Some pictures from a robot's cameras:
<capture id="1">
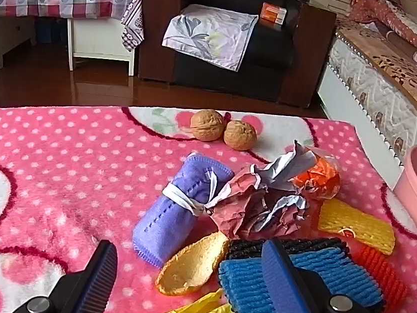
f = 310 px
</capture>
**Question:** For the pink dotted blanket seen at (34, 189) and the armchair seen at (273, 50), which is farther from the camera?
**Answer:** The armchair

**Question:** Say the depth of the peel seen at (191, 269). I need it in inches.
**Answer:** Approximately 8.6 inches

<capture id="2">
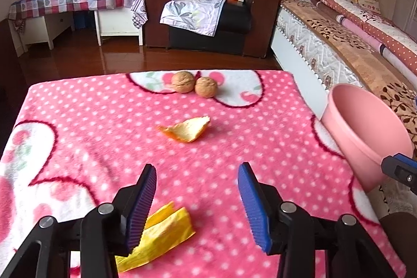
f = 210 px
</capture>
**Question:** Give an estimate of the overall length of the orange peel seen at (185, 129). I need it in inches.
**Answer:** Approximately 2.1 inches

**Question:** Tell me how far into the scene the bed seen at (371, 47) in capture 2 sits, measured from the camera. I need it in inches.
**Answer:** Approximately 27.5 inches

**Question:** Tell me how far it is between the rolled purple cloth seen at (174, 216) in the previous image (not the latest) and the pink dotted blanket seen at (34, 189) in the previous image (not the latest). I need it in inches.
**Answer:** Approximately 5.5 inches

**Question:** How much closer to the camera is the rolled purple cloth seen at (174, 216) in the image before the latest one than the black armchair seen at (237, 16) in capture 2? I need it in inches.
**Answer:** 42.0 inches

